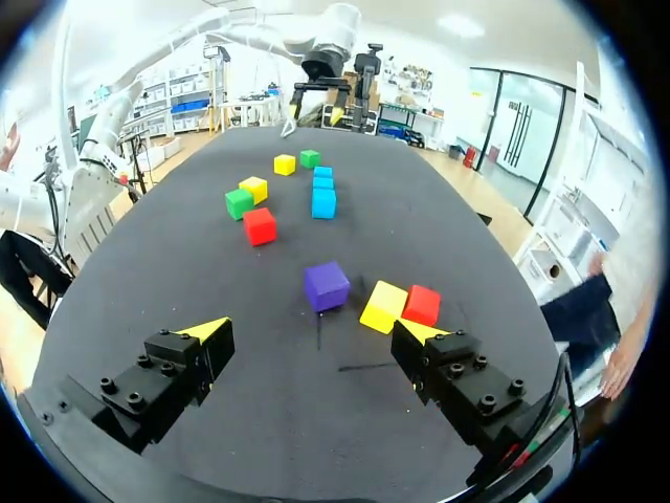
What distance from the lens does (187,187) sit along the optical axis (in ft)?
1.14

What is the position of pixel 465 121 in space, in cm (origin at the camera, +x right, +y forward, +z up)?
(315.7, 351.0, 268.8)

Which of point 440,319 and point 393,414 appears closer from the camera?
point 393,414

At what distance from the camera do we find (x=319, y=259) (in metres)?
0.24

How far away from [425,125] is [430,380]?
4.95 meters

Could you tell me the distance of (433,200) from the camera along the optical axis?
390 mm

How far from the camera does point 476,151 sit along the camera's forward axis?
346.8 centimetres

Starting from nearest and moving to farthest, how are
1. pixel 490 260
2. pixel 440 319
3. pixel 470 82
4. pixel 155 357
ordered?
1. pixel 155 357
2. pixel 440 319
3. pixel 490 260
4. pixel 470 82

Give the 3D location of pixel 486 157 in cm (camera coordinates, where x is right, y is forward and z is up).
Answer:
(341.7, 336.5, 178.4)

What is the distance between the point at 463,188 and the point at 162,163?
13.572 feet

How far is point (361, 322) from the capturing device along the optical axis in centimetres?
18.6

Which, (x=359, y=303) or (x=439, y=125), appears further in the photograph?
(x=439, y=125)

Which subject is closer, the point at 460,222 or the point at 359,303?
the point at 359,303

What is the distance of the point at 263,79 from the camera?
316.0cm

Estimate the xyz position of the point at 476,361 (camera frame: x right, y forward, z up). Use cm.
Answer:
(5.4, 5.4, -4.1)

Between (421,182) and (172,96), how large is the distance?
16.190 ft

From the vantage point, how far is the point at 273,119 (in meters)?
2.97

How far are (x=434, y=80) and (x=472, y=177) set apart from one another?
2197mm

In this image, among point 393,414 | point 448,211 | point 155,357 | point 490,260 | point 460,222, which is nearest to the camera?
point 155,357

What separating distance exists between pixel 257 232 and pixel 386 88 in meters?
4.50

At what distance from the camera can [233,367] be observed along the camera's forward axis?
5.66 inches

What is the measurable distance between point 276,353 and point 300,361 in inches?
0.79

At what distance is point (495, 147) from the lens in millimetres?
3028
